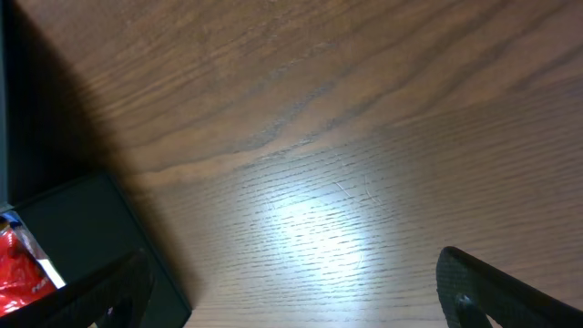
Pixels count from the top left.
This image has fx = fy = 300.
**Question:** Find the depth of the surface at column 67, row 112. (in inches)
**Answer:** approximately 10.6in

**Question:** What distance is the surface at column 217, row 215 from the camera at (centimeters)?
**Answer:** approximately 26.2cm

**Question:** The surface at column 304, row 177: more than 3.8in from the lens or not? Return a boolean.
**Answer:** true

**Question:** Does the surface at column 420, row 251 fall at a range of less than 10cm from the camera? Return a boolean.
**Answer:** false

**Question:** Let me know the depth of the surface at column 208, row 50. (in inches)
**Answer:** approximately 8.3in

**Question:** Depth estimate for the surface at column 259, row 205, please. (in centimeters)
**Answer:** approximately 24.6cm

